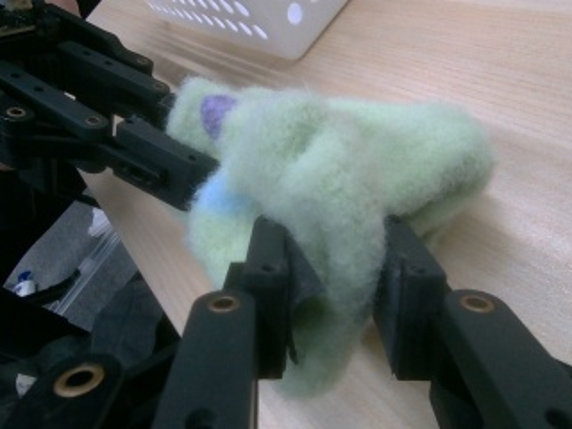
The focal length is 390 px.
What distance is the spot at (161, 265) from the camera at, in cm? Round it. 20 cm
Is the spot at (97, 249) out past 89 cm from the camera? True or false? True
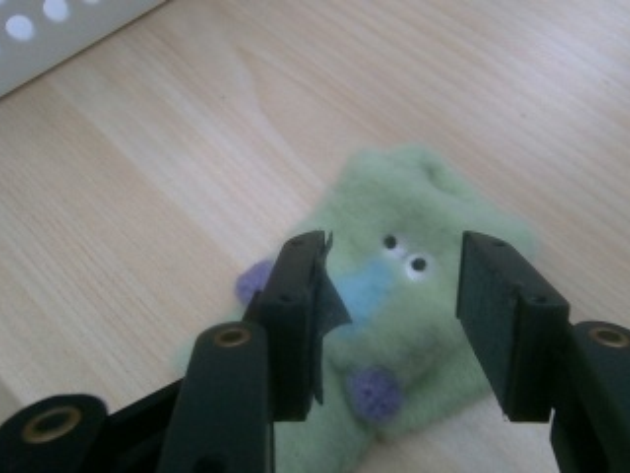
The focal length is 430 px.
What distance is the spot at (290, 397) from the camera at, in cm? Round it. 7 cm
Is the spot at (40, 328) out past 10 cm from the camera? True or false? True
